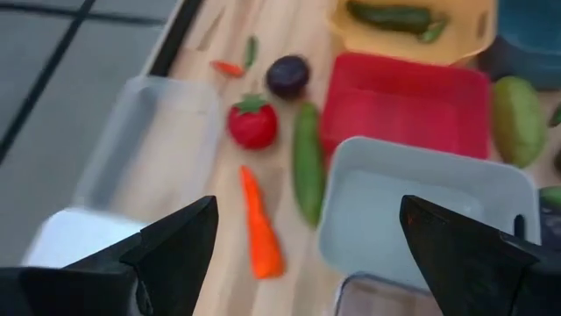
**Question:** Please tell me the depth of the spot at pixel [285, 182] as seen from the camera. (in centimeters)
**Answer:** 37.7 centimeters

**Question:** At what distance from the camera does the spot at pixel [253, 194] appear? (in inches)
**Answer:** 13.8 inches

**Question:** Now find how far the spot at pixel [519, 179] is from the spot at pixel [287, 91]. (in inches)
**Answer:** 10.8 inches

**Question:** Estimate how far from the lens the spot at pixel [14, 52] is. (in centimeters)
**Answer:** 168.3 centimeters

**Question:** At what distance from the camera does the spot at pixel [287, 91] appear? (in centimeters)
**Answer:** 38.3 centimeters

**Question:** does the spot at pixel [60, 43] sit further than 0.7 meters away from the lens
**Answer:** yes

